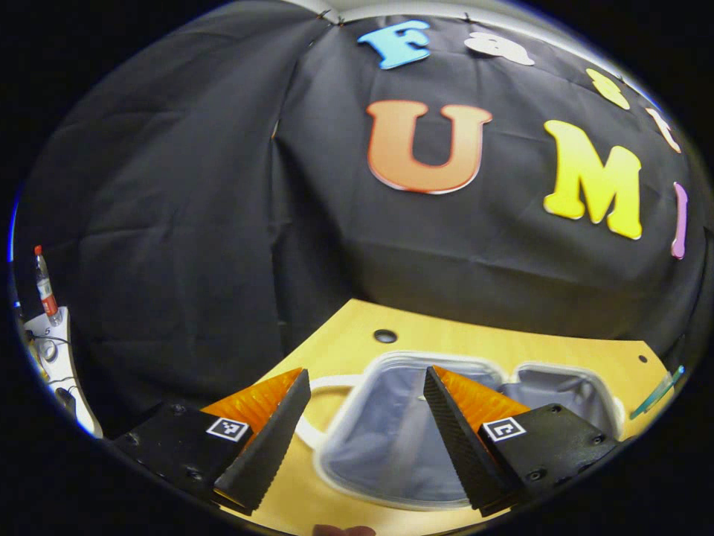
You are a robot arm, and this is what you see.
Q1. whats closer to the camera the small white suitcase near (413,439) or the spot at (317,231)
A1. The small white suitcase near (413,439).

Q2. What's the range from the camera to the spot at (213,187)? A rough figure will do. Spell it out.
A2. Forty-eight centimetres.

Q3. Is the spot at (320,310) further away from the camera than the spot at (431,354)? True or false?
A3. True.

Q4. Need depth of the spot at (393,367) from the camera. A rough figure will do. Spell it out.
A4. Twenty-eight centimetres.

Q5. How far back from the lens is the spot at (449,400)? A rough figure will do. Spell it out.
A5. Nine centimetres.

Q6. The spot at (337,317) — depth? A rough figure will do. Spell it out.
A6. Forty-nine centimetres.

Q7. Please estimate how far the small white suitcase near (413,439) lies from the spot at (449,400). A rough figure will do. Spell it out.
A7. Fifteen centimetres.

